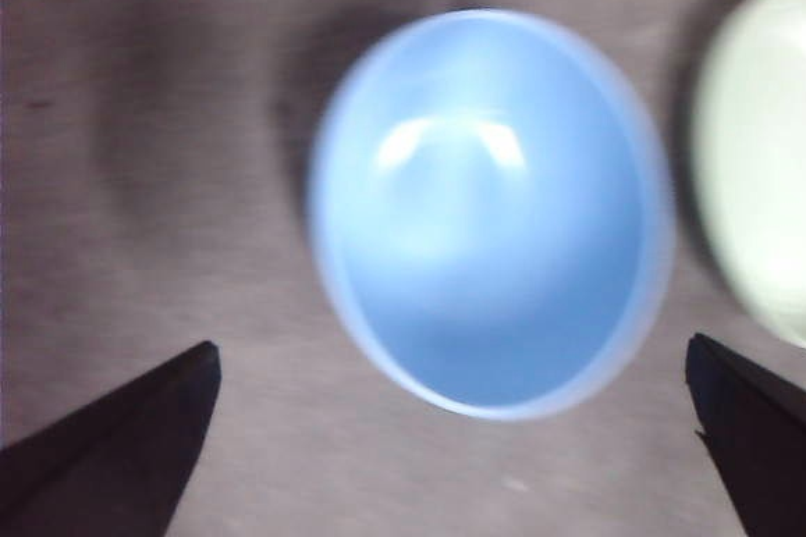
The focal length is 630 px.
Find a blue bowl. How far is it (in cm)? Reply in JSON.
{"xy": [490, 202], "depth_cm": 26.5}
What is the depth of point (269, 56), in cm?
23.3
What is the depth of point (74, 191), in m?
0.204
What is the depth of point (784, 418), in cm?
9.0
